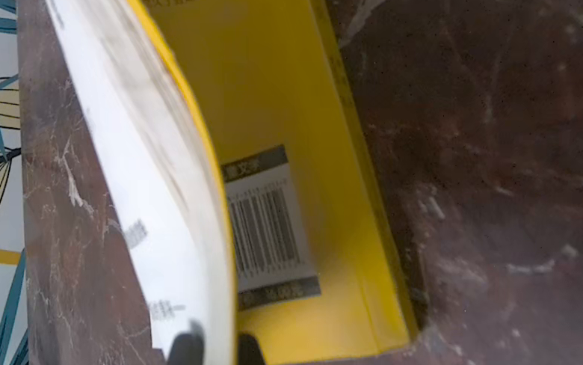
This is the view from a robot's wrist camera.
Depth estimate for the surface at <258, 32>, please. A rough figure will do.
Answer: In this image, the depth of the surface at <258, 32> is roughly 13 centimeters.
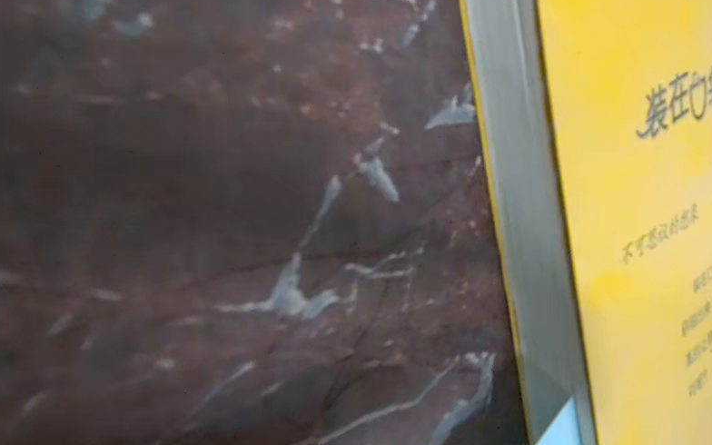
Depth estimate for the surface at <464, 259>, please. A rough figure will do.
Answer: In this image, the depth of the surface at <464, 259> is roughly 12 centimeters.
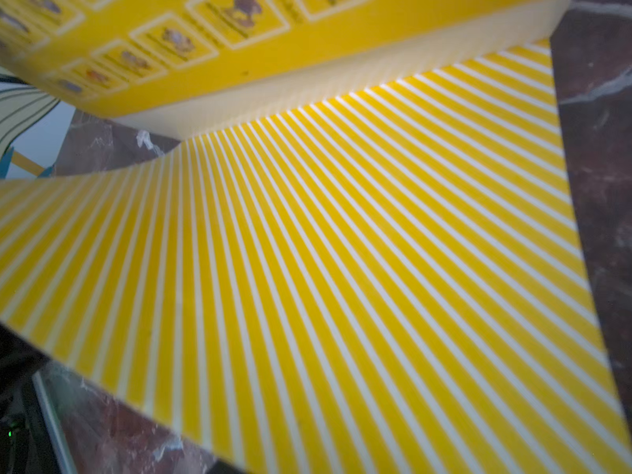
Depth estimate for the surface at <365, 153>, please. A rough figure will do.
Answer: In this image, the depth of the surface at <365, 153> is roughly 11 centimeters.
